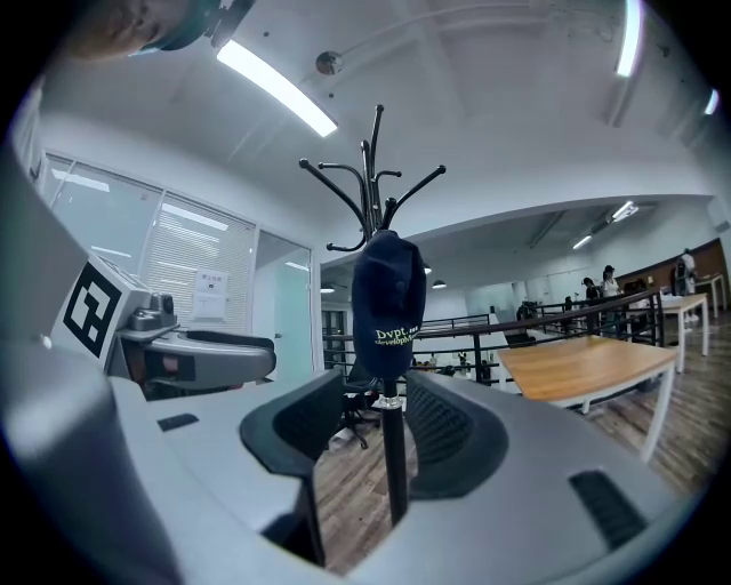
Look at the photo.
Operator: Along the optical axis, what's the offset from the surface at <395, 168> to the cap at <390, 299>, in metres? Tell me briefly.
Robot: -1.8 metres, approximately.
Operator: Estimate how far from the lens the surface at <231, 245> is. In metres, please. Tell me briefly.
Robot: 1.6 metres or so.
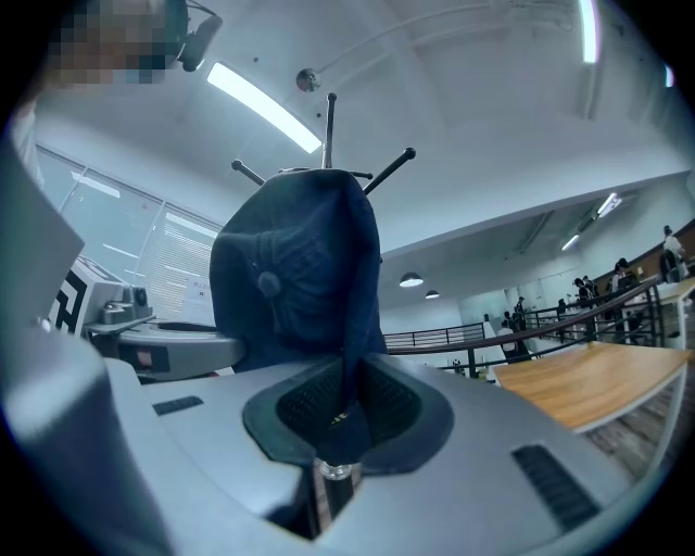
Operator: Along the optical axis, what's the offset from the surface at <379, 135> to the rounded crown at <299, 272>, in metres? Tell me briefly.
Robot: -1.6 metres, approximately.
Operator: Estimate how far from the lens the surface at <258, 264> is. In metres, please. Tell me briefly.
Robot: 0.1 metres or so.
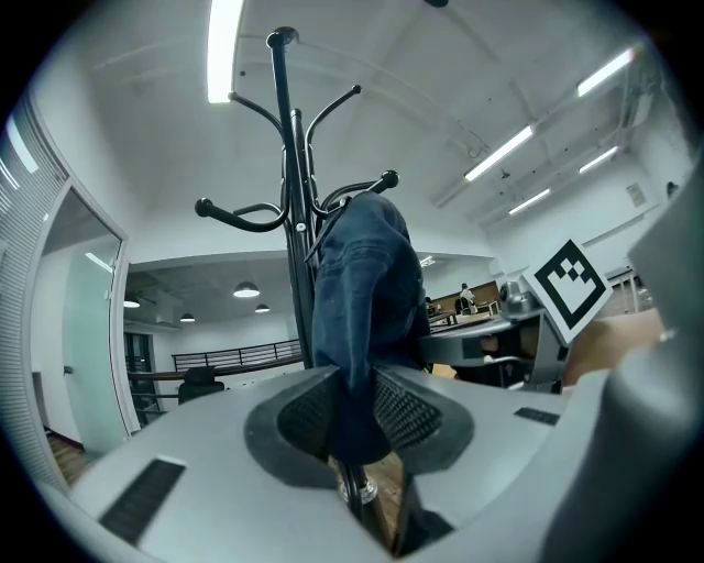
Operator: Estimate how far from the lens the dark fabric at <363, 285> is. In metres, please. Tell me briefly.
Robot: 0.1 metres or so.
